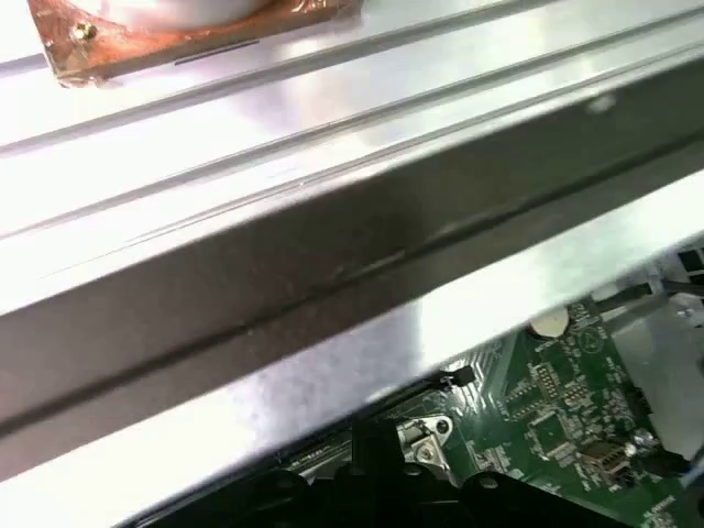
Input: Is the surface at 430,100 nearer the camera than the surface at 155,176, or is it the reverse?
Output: the surface at 155,176
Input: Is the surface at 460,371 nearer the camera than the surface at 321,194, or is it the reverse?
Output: the surface at 460,371
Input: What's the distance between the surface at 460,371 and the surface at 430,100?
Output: 5.7 inches
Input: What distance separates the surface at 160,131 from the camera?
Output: 8.2 inches
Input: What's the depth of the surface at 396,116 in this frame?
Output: 9.1 inches
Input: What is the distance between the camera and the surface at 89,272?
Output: 8.0 inches
